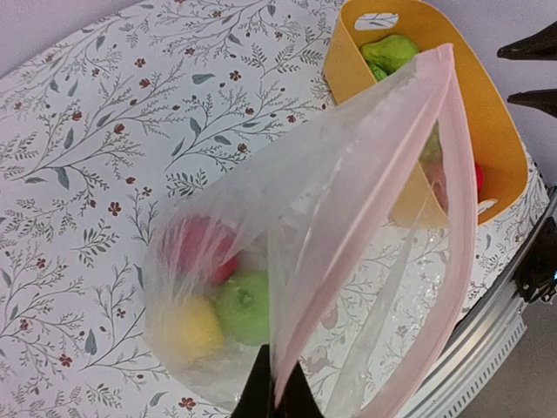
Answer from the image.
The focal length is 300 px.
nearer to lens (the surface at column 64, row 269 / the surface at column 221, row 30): surface at column 64, row 269
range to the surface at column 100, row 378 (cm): 27.6
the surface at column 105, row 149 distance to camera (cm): 33.2
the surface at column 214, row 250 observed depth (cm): 29.8
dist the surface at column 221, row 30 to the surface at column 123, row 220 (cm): 30.9
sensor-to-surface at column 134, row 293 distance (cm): 30.6
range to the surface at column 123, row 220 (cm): 32.0
